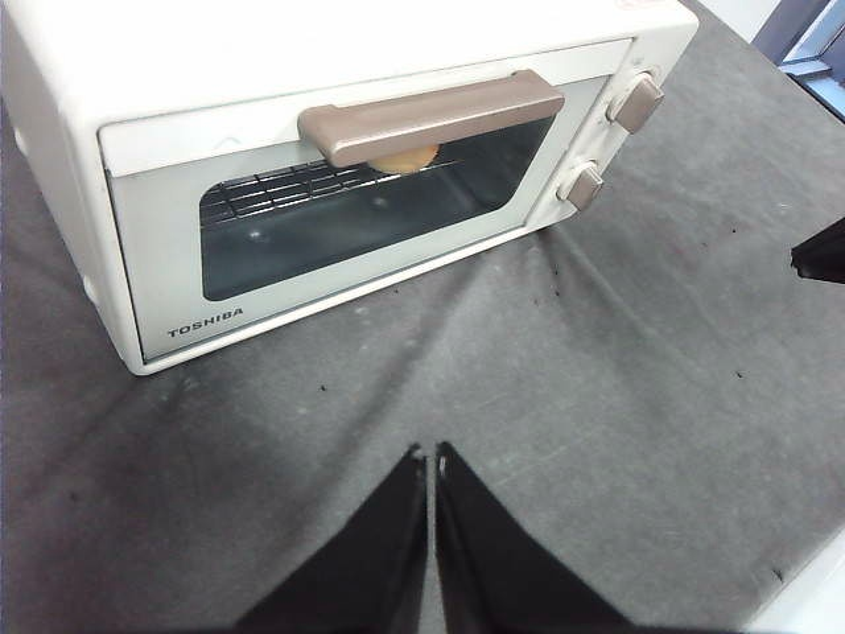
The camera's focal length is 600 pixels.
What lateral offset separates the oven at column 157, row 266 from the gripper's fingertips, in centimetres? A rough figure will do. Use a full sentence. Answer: The side offset from the fingertips to the oven at column 157, row 266 works out to 13 cm left.
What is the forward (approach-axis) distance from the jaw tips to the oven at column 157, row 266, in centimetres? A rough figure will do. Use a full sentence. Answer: Projected onto the approach axis, the distance from the fingertips to the oven at column 157, row 266 comes to 15 cm.
